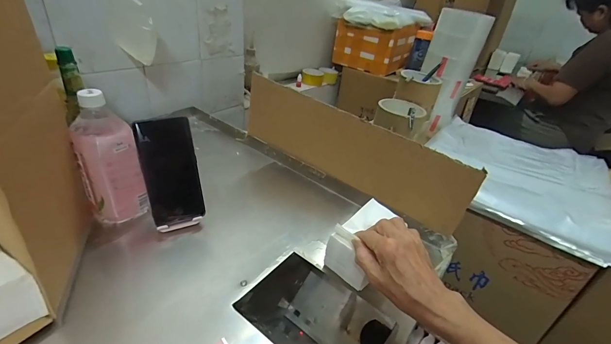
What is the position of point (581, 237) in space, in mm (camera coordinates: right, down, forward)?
(423, 100, 471)

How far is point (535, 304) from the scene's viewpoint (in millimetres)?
555

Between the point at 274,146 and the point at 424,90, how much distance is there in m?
0.35

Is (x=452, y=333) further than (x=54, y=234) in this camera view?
No

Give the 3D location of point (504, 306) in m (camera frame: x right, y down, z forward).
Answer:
(0.384, 0.260, 0.594)

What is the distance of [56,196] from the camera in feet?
1.21

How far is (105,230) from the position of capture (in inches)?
18.92

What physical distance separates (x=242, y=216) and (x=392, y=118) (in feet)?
1.15

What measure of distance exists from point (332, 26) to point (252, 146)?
2.710 feet

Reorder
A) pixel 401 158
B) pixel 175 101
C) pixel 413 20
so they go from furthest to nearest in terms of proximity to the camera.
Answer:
pixel 413 20 → pixel 175 101 → pixel 401 158

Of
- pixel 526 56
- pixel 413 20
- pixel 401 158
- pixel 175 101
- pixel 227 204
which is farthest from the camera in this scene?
pixel 526 56

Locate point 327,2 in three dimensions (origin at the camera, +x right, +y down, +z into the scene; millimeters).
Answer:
(88, -692, 1259)

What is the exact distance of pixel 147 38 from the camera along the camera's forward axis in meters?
0.60

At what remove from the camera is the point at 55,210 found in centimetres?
36.3

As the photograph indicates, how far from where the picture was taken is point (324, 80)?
1347mm

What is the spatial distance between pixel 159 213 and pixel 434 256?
0.45 meters

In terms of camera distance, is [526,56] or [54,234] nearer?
[54,234]

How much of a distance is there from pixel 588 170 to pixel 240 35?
2.917 ft

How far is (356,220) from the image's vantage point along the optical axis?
446 mm

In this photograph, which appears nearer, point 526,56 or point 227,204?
point 227,204

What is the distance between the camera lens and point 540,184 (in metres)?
0.58

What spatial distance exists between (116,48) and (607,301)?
1.00 m

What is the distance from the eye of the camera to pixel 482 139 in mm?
764
